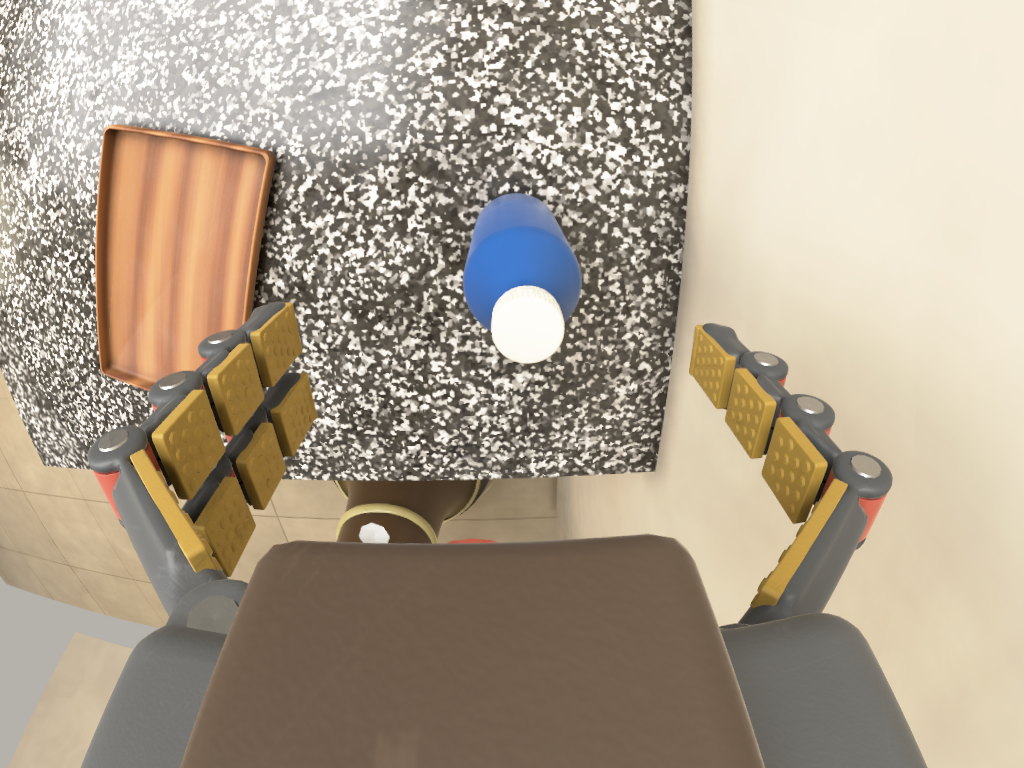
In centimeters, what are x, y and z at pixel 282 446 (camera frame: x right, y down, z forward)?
(-7.4, 2.0, 15.3)

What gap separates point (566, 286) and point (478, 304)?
0.153 ft

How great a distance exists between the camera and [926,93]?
118 millimetres

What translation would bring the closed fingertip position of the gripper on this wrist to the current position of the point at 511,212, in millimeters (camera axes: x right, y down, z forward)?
(5, -94, 134)

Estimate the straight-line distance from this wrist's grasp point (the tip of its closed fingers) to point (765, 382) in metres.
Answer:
0.085

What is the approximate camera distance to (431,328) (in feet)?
1.428

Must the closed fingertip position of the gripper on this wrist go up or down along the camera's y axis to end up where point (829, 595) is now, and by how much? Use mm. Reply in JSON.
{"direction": "down", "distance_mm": 48}

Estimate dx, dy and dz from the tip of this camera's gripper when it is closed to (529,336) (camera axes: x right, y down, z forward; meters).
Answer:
(0.012, -0.010, 0.054)

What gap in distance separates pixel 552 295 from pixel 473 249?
57 mm

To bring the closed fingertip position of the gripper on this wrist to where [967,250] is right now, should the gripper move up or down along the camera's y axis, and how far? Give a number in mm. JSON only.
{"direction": "up", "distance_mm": 33}

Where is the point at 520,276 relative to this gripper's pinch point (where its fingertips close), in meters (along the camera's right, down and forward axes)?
(0.009, -0.041, 0.074)

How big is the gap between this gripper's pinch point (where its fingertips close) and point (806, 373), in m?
0.164

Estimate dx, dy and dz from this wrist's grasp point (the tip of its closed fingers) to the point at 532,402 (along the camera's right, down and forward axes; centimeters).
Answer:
(2.4, 2.7, 30.5)

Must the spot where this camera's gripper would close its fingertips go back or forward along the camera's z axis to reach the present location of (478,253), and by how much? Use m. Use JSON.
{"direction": "forward", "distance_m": 0.095}

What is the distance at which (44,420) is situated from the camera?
476mm

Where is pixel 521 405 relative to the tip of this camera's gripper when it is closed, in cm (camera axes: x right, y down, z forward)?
(1.4, 3.0, 30.6)

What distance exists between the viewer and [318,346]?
0.441 m

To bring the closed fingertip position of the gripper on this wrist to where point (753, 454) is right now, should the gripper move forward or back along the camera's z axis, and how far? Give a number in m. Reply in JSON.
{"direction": "back", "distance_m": 0.042}

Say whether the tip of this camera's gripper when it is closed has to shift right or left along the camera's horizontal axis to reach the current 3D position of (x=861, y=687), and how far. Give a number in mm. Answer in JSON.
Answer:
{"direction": "right", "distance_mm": 41}

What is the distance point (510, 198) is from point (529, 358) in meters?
0.176
